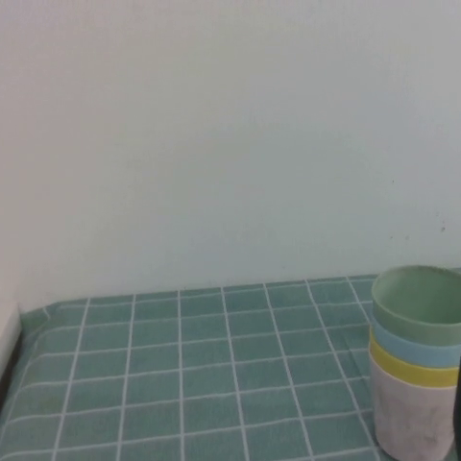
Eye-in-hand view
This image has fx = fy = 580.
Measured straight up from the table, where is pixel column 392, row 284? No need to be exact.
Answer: 5 inches
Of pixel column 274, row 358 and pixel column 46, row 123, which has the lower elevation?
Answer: pixel column 274, row 358
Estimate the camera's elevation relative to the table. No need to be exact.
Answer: 14 inches
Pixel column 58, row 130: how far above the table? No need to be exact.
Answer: 8 inches
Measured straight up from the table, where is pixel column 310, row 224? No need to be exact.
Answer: 3 inches
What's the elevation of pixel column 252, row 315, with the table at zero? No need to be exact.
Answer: 0 inches
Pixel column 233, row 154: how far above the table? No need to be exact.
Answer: 6 inches
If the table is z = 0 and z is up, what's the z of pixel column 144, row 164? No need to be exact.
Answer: 6 inches
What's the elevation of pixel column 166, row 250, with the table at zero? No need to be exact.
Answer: 2 inches
